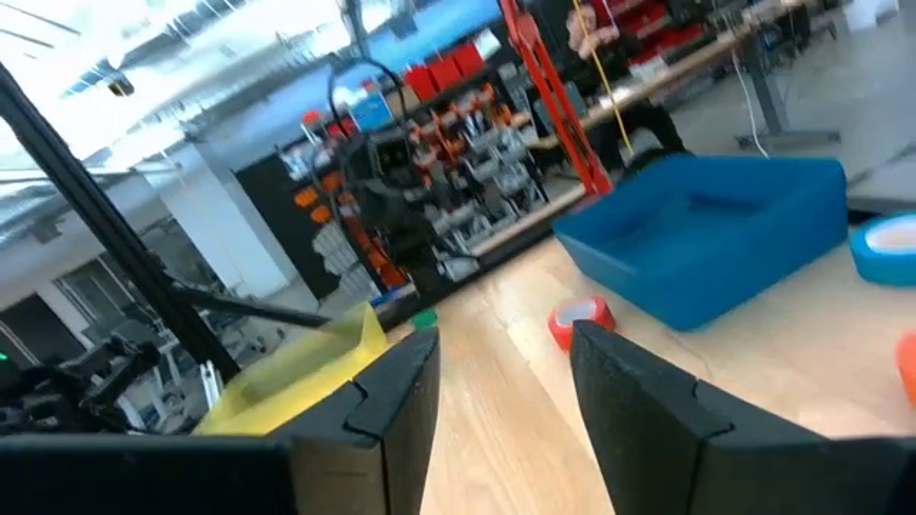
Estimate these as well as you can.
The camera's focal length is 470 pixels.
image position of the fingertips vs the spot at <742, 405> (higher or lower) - higher
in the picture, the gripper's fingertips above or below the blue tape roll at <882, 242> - below
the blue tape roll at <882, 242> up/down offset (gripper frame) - down: 5.0 centimeters
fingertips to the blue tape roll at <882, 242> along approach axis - 22.0 centimeters
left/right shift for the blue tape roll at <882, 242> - right: 29.4 centimeters
